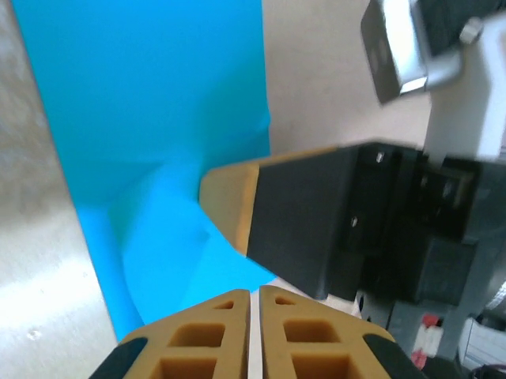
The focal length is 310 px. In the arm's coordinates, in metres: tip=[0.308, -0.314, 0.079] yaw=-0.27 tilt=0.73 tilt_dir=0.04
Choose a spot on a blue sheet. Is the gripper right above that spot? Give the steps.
Blue sheet: at (152, 84)
Where the gripper would land: (162, 236)
Gap right in the image ≈ -0.002 m
Gap up in the image ≈ 0.066 m
Image right, in the arm's axes = (cos(yaw), sin(yaw)) = (cos(-0.27), sin(-0.27)) = (0.964, -0.267)
Image up, in the arm's axes = (-sin(yaw), cos(yaw)) = (0.267, 0.964)
Move = gap right × image right + gap up × image up = -0.002 × (0.964, -0.267) + 0.066 × (0.267, 0.964) = (0.016, 0.064) m
Goal = tip + move = (0.308, -0.314) + (0.016, 0.064) = (0.324, -0.250) m
Length of the move = √(0.016² + 0.064²) = 0.066 m
Lined up (within 0.02 m)? 0.066 ≥ 0.02, so no
